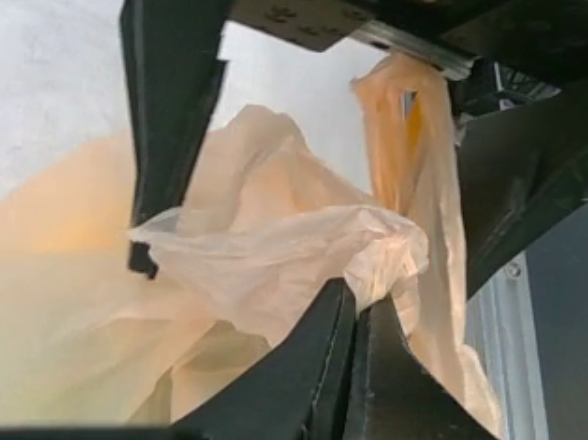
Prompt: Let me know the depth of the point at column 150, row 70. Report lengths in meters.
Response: 0.165

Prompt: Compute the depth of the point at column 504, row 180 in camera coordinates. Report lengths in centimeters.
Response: 20.3

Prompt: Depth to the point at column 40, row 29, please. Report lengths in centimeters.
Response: 45.9

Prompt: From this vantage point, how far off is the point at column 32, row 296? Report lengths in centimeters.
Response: 37.4

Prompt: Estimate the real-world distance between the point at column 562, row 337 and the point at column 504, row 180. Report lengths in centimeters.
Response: 32.7

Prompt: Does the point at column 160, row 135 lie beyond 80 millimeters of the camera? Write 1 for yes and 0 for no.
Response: 1

